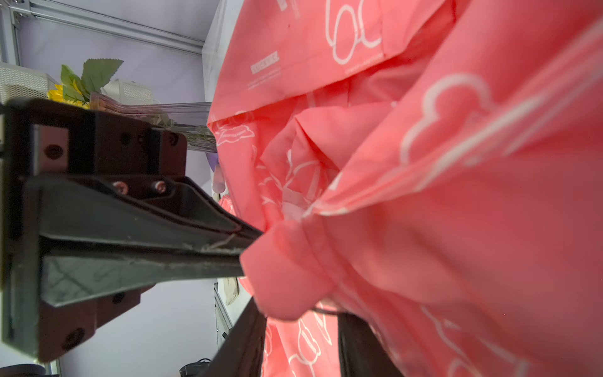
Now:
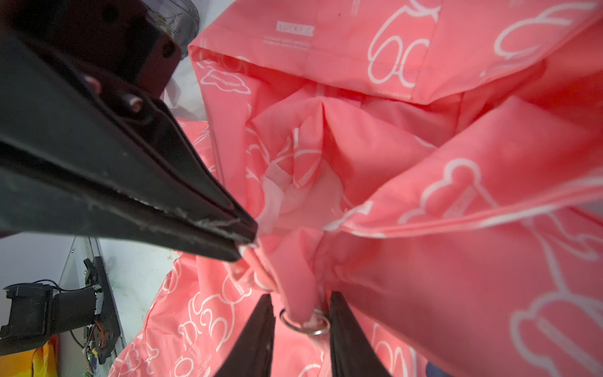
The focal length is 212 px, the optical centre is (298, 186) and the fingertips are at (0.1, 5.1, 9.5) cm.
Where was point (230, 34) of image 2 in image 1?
[226, 99]
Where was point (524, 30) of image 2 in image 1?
out of view
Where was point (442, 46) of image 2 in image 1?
out of view
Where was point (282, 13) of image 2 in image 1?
[250, 58]
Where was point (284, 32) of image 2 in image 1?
[258, 71]
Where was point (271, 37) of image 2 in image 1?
[252, 82]
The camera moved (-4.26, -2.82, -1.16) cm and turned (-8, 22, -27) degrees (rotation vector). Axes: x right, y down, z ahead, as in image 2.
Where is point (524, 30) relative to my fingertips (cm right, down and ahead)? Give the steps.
In image 1: out of view, so can't triangulate
Depth ≈ 9.1 cm
Right of the camera ≈ 9.8 cm
Down from the camera ≈ -6.3 cm
Offset = (right, down, depth) - fingertips = (9.8, -6.3, 9.1) - (0.1, 5.1, 9.5) = (9.7, -11.4, -0.4) cm
If I closed now, would that point be between the fingertips? no
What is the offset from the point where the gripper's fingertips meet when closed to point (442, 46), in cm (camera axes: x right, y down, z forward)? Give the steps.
In image 1: out of view, so can't triangulate
Depth ≈ 10.9 cm
Right of the camera ≈ 7.5 cm
Down from the camera ≈ -6.7 cm
Offset = (right, down, depth) - fingertips = (7.5, -6.7, 10.9) - (0.1, 5.1, 9.5) = (7.4, -11.8, 1.4) cm
If I closed now, would that point be between the fingertips? no
